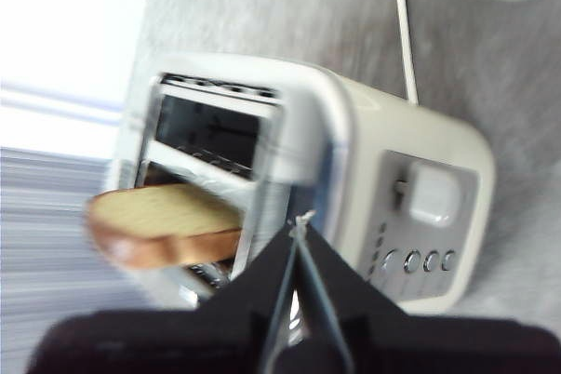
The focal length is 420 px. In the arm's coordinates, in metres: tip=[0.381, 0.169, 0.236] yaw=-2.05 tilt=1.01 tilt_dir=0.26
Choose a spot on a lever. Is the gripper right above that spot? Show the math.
Lever: at (434, 193)
Spot straight below the gripper: (549, 259)
Error right in the picture ≈ -0.002 m
Error up in the picture ≈ 0.025 m
Picture right, in the arm's axes = (cos(yaw), sin(yaw)) = (cos(-2.05), sin(-2.05)) = (-0.461, -0.887)
Picture up, in the arm's axes = (-sin(yaw), cos(yaw)) = (0.887, -0.461)
Move = error right · picture right + error up · picture up = -0.002 · (-0.461, -0.887) + 0.025 · (0.887, -0.461) = (0.023, -0.010) m
Target = tip + move = (0.381, 0.169) + (0.023, -0.010) = (0.404, 0.159) m
Length of the move = √(0.023² + (-0.010)²) = 0.025 m
Lined up (within 0.02 m)? 0.025 ≥ 0.02, so no
